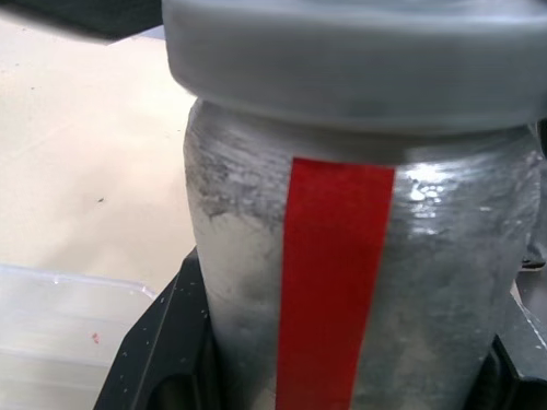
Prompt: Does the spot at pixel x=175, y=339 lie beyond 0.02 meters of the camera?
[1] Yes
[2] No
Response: [1] Yes

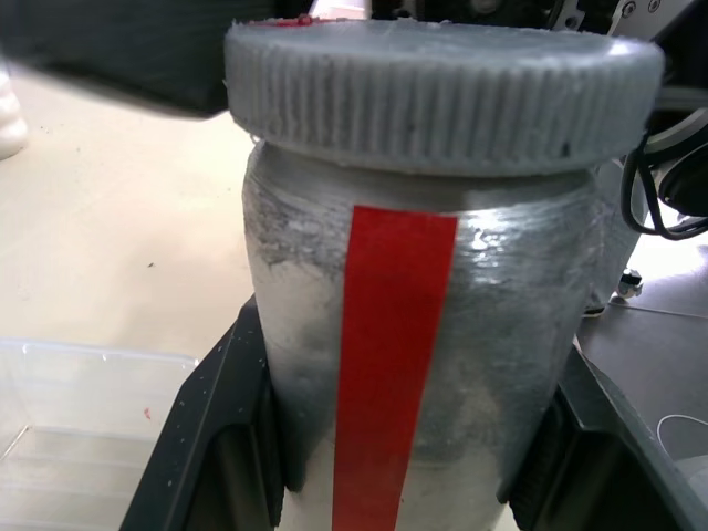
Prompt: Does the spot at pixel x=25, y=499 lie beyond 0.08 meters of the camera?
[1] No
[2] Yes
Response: [2] Yes

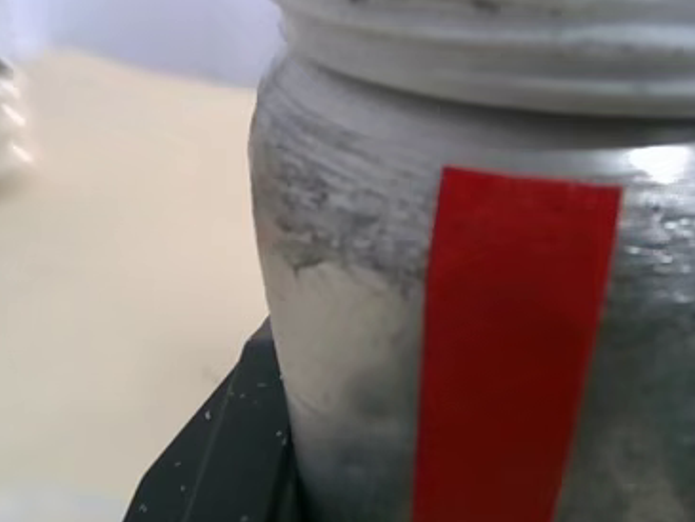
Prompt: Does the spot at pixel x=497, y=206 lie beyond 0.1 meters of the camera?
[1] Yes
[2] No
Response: [2] No

